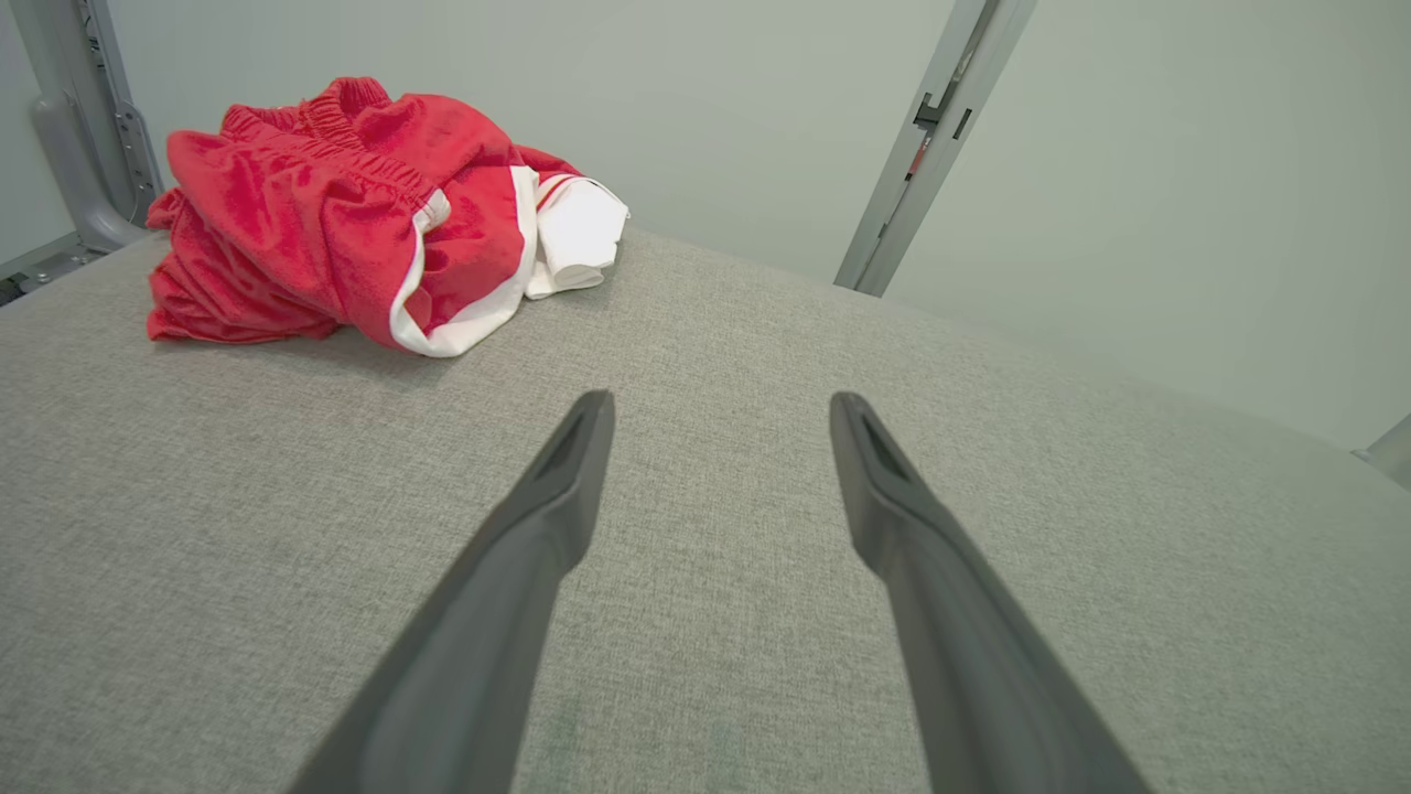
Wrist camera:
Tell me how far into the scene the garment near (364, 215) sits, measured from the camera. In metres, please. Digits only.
0.214
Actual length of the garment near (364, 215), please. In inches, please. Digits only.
11.0
